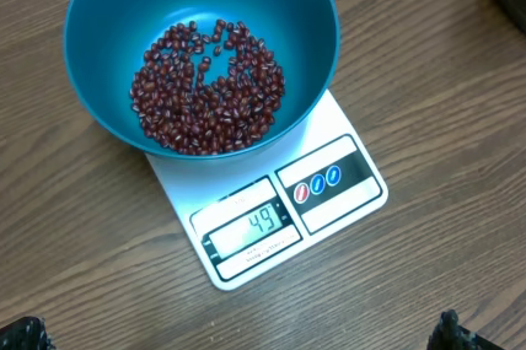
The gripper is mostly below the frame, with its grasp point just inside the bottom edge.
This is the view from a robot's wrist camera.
offset from gripper axis to the bowl at pixel column 123, row 10	Left: 8.6 cm and up: 6.9 cm.
the display at pixel column 257, row 224 left or right of hand	Right.
tool tip to the display at pixel column 257, row 224 along axis	19.0 cm.
end effector to the bowl at pixel column 123, row 10 axial	24.2 cm.
